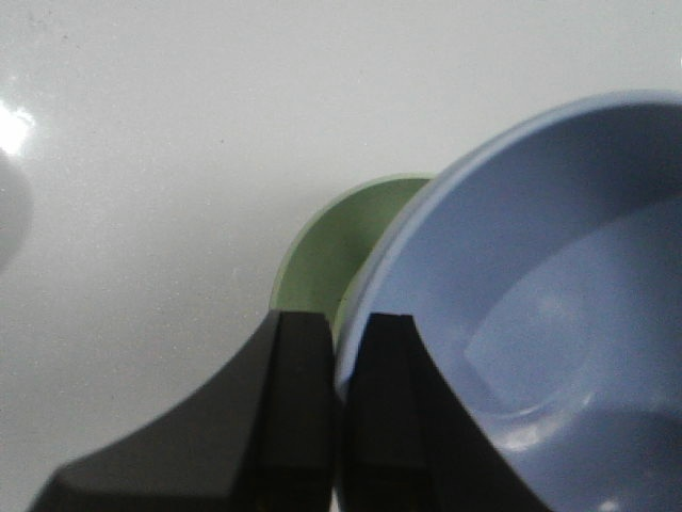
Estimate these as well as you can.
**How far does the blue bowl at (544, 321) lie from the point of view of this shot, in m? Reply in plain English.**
Relative to the camera, the blue bowl at (544, 321) sits at a depth of 0.159m.

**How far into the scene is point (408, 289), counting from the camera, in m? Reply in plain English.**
Seen from the camera, point (408, 289) lies at a depth of 0.141m.

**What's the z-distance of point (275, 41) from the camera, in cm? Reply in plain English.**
The distance between the lens and point (275, 41) is 28.5cm.

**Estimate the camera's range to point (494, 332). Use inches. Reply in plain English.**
The distance between the lens and point (494, 332) is 6.2in.

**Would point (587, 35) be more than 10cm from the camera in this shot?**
Yes

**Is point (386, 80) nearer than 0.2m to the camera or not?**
No

